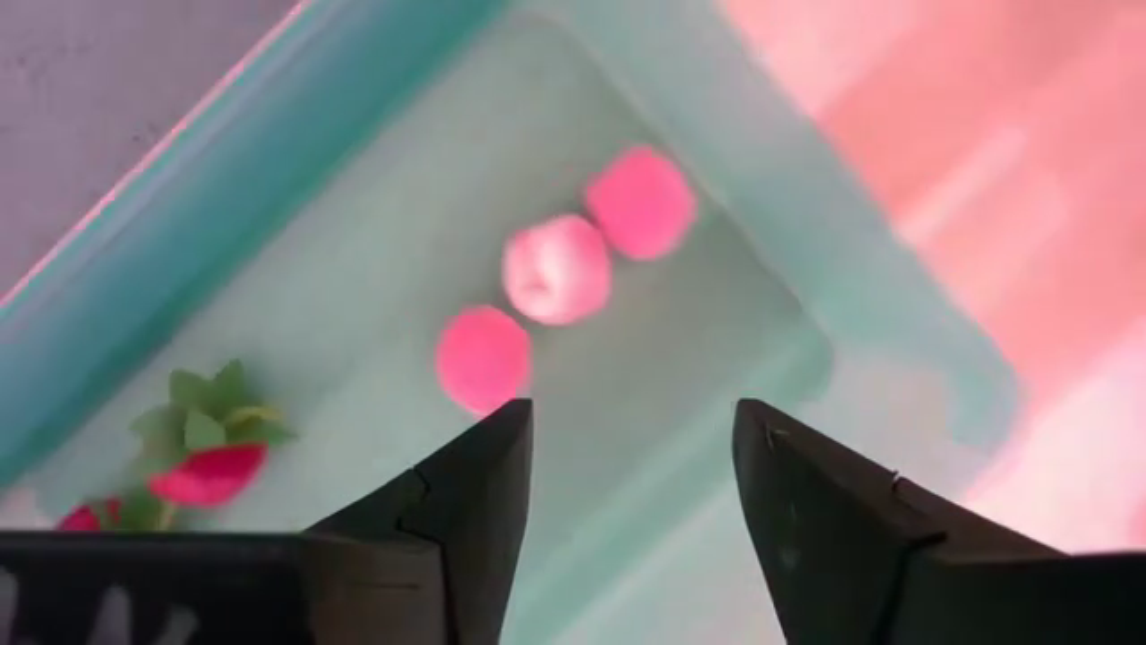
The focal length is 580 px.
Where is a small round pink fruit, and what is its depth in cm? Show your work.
Location: (555, 260)
Edge pixels: (508, 291), (608, 252)
Apparent size = sqrt((608 - 508)**2 + (291 - 252)**2) = 107 px
Actual size ~ 3.2 cm
Distance = focal length * actual size / apparent size = 580 * 3.2 / 107 = 17.3 cm
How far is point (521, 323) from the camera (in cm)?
19.3
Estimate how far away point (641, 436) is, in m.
0.202
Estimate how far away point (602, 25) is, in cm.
18.3
